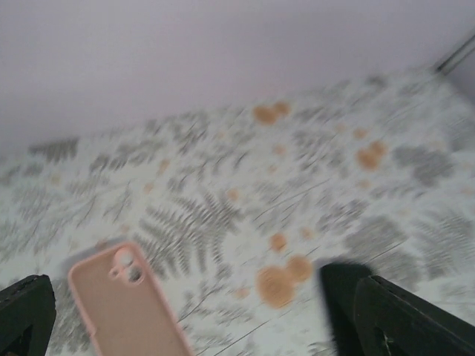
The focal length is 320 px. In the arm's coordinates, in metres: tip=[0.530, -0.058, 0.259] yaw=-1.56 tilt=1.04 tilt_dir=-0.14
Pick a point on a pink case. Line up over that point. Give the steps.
Pink case: pixel (124, 303)
Where the gripper would land: below the picture
Gap right in the picture ≈ -0.020 m
Gap up in the picture ≈ 0.044 m
Picture right, in the arm's axes = (cos(yaw), sin(yaw)) = (cos(-1.56), sin(-1.56)) = (0.011, -1.000)
Picture up, in the arm's axes = (-sin(yaw), cos(yaw)) = (1.000, 0.011)
Move = gap right × picture right + gap up × picture up = -0.020 × (0.011, -1.000) + 0.044 × (1.000, 0.011) = (0.044, 0.020) m
New position = tip + move = (0.530, -0.058) + (0.044, 0.020) = (0.574, -0.038) m
Distance to move = √(0.044² + 0.020²) = 0.048 m
Lined up before the move (within 0.02 m)? 0.048 ≥ 0.02, so no
